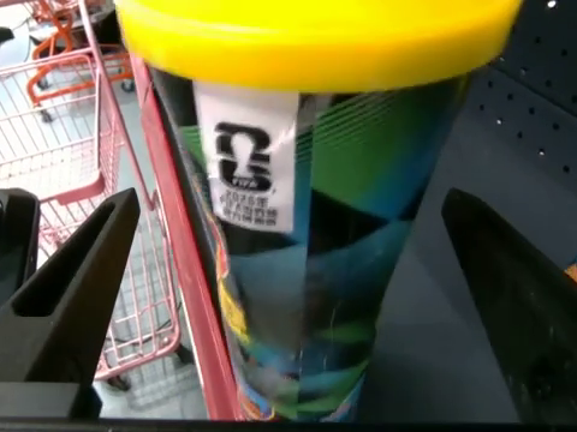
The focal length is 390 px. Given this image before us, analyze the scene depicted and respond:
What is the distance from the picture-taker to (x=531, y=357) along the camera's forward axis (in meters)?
0.085

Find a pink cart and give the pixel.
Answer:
(55,156)

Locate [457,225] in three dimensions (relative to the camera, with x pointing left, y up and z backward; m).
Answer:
(-0.048, -0.003, -0.116)

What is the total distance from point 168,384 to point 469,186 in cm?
108.6

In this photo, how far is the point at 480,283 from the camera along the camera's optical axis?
10.5 centimetres

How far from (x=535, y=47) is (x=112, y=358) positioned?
1.199 metres

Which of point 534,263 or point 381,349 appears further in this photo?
point 381,349

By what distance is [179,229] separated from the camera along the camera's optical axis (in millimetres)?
312

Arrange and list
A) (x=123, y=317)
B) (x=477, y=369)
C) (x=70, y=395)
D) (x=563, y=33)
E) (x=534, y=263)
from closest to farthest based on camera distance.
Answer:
(x=70, y=395)
(x=534, y=263)
(x=477, y=369)
(x=563, y=33)
(x=123, y=317)

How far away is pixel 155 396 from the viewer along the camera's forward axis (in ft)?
3.677

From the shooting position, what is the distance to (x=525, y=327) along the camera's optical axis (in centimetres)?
8.7

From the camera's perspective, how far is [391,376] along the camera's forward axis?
0.230 meters

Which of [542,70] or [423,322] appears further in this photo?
[542,70]

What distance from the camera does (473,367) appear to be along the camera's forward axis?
0.234 meters

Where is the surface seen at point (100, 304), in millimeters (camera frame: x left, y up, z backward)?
(46, -21, -91)

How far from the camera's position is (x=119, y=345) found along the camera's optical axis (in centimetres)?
112.9

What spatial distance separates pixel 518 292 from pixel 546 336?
0.011 m

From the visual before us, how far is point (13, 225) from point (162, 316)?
0.824 meters
